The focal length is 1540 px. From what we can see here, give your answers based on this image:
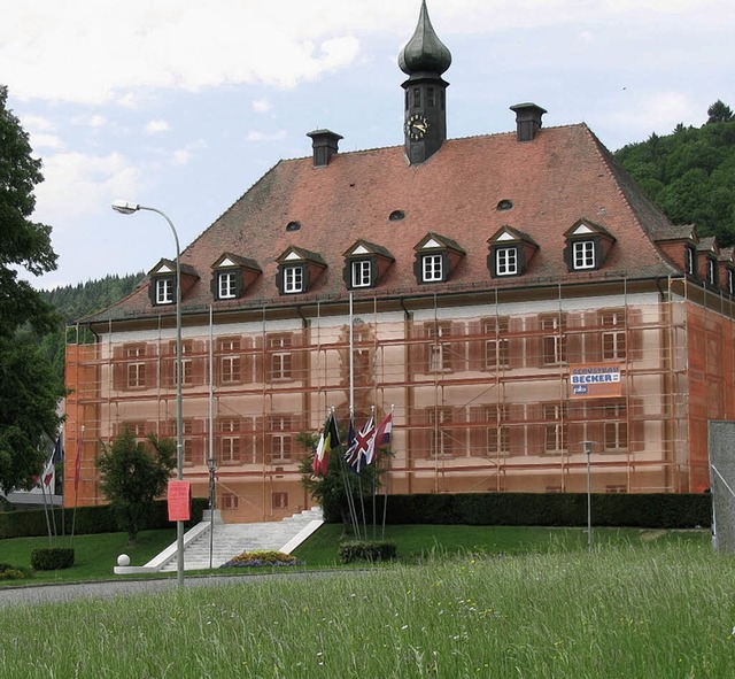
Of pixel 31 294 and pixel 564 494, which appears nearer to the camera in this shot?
pixel 31 294

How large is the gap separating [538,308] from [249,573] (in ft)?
74.8

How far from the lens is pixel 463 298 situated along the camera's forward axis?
203 feet

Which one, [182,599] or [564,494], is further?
[564,494]

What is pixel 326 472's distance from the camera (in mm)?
55312

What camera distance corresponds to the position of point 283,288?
6606 centimetres

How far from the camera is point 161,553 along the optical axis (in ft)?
189

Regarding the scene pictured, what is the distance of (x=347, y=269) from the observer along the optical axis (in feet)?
212

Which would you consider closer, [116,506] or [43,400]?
[43,400]

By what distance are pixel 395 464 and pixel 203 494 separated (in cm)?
855

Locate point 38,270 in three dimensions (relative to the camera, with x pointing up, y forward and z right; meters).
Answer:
(2.14, 47.81, -10.21)

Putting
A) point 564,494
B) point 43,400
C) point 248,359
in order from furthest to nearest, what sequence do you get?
point 248,359, point 564,494, point 43,400

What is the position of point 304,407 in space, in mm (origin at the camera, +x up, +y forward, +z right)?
(-2839, 64562, -2623)

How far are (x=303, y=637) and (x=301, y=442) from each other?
44167 millimetres

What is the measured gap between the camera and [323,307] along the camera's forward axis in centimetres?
6494

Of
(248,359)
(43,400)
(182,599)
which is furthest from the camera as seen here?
(248,359)

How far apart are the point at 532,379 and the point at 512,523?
6.44 meters

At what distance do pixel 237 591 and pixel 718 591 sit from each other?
8.43 metres

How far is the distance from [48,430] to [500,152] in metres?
28.6

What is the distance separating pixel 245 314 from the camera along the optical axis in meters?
66.1

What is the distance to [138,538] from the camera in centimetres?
6069

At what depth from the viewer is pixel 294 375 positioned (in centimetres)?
6500

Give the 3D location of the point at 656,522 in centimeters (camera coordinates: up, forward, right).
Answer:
(-638, 5384, 1009)
